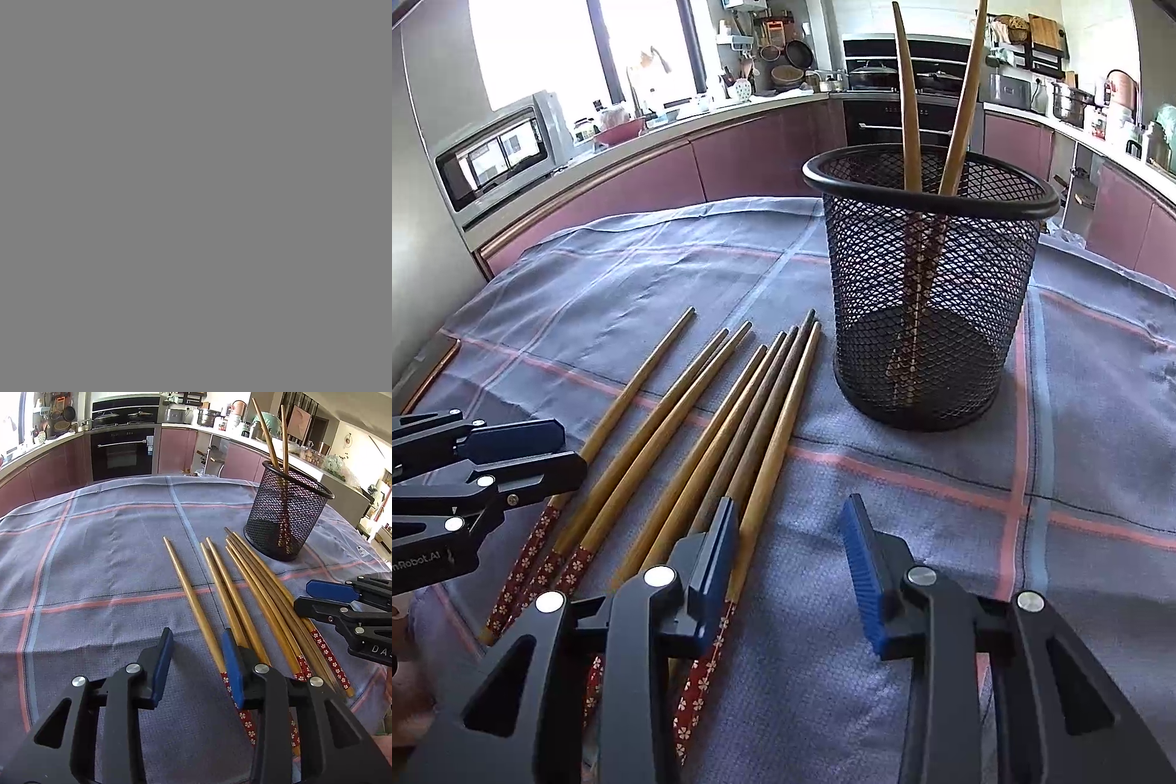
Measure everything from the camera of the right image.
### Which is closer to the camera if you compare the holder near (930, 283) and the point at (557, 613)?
the point at (557, 613)

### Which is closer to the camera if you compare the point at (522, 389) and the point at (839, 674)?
the point at (839, 674)

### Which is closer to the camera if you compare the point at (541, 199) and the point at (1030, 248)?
the point at (1030, 248)

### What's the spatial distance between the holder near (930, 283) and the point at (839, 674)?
12.2 centimetres

